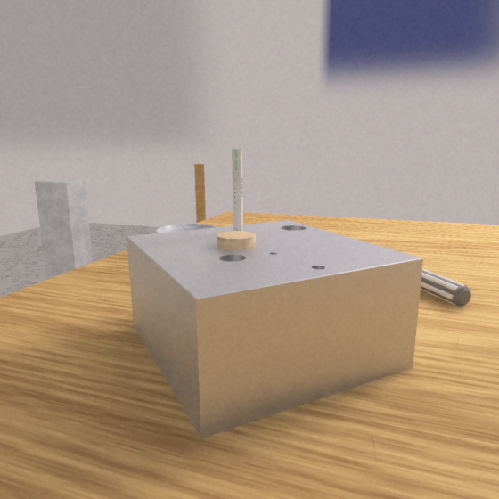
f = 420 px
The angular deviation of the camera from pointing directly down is 76°.
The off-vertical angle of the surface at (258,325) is 0°.
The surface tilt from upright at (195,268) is 90°.
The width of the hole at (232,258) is 1.7 centimetres.
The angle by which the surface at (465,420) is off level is 0°.
